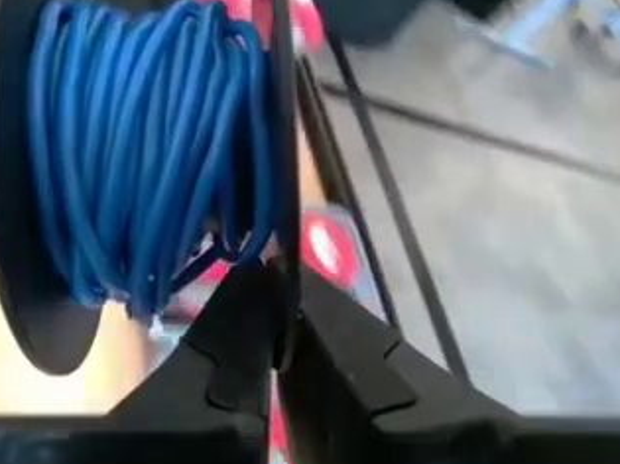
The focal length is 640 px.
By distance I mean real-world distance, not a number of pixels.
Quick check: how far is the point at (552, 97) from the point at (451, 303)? 1.93 m
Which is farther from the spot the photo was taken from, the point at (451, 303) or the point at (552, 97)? the point at (552, 97)
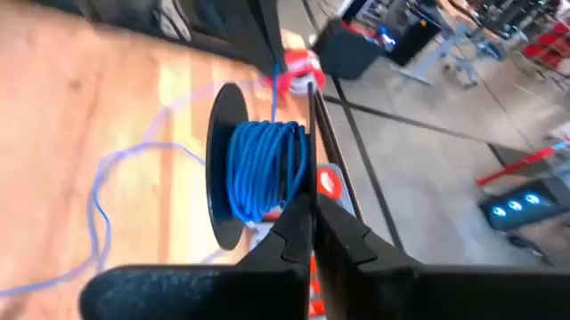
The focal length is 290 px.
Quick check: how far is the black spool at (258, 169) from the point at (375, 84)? 2.90 m
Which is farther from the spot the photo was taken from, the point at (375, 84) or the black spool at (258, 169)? the point at (375, 84)
